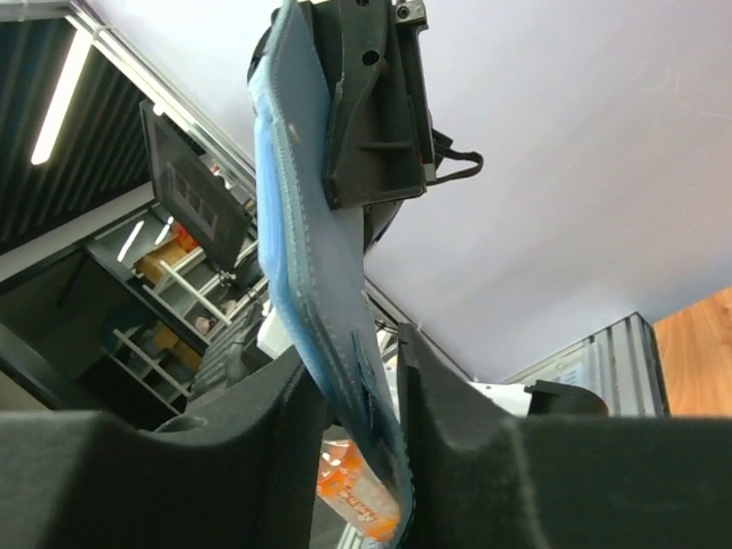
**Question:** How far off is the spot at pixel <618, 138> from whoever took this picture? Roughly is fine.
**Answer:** Roughly 59 centimetres.

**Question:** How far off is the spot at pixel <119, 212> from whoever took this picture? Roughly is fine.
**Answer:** Roughly 452 centimetres.

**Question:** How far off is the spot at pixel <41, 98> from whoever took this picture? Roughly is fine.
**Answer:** Roughly 301 centimetres.

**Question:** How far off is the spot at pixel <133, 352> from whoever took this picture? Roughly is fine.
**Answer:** Roughly 448 centimetres.

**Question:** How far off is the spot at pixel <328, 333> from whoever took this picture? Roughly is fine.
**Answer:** Roughly 11 centimetres.

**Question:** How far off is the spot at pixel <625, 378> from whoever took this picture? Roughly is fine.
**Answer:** Roughly 61 centimetres.

